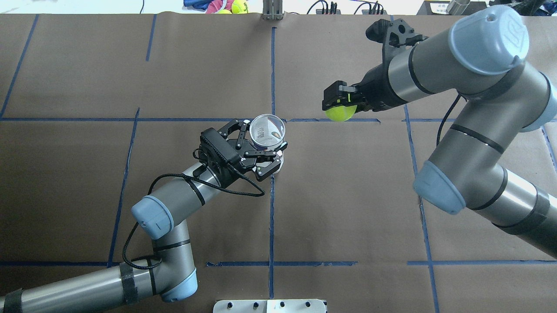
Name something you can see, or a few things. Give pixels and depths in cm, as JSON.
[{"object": "aluminium frame post", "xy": [272, 9], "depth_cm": 99.2}, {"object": "pink cloth", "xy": [215, 5], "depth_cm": 116.4}, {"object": "blue cloth", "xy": [203, 4], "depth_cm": 117.0}, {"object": "spare tennis ball on desk", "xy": [238, 6], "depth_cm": 111.5}]
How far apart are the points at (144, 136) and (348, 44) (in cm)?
69.7
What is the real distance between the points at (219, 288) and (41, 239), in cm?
46.7
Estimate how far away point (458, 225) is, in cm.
79.3
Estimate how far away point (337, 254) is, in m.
0.765
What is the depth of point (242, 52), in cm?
98.4
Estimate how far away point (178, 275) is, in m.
0.605
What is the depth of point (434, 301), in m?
0.730
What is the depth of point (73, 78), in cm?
93.9
